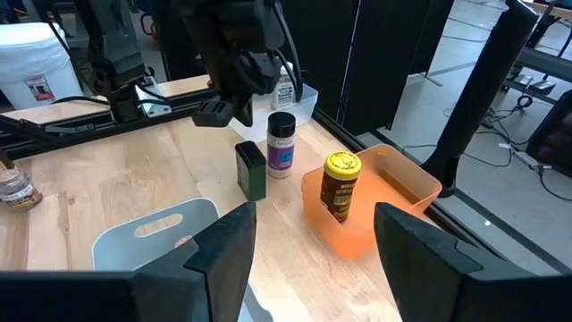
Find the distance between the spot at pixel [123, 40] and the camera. 496 mm.
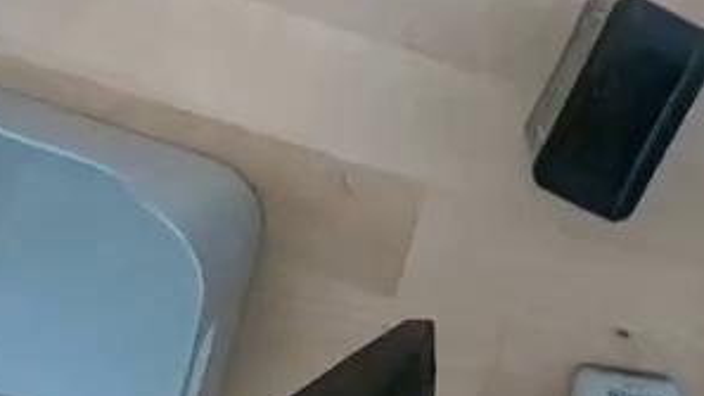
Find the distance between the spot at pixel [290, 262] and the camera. 313 mm.
